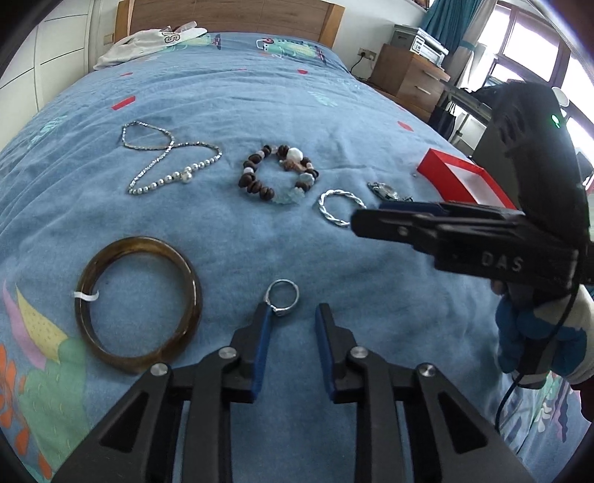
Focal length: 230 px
Depth-wise, pixel (299, 130) or pixel (334, 419): which comes first?
Pixel (334, 419)
Depth-wise, pixel (245, 277) or pixel (268, 429): which comes first?
Pixel (268, 429)
Depth-wise, pixel (458, 141) or pixel (389, 178): which comes first?
Pixel (389, 178)
What distance is pixel (156, 219) from the camera at?
Approx. 0.123 meters
